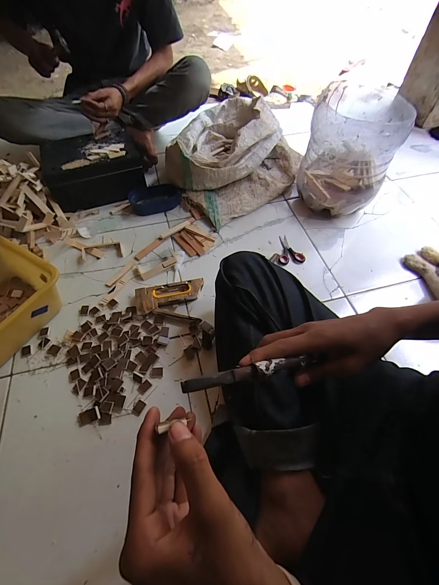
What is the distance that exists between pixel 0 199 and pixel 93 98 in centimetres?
39.0

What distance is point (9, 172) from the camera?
0.727 metres

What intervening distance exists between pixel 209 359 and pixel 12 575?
1.437ft

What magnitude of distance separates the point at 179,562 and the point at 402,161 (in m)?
1.267

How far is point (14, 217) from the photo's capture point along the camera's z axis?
0.745 meters

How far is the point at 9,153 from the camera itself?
41.77 inches

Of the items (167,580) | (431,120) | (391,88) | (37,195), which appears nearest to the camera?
(167,580)

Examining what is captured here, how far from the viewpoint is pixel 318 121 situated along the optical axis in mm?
678

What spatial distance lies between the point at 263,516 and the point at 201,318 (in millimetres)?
382

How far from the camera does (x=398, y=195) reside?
0.901 metres

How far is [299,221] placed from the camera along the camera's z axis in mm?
837

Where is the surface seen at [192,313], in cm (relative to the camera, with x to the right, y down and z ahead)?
(-6.7, 5.0, 66.3)

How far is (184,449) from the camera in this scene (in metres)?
0.195

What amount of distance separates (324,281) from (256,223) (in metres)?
0.274

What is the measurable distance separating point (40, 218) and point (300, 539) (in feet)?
3.112

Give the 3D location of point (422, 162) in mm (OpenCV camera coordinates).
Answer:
(747, -480, 1005)

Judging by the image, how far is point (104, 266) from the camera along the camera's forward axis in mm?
750

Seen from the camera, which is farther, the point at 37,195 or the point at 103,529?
the point at 37,195

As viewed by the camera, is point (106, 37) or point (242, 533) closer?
point (242, 533)

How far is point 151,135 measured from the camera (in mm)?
1030

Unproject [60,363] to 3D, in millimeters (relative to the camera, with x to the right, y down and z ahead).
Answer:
(-347, 155, 593)

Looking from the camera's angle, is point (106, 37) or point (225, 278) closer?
point (225, 278)

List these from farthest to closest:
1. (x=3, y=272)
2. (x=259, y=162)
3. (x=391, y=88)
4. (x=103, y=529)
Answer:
1. (x=391, y=88)
2. (x=259, y=162)
3. (x=3, y=272)
4. (x=103, y=529)
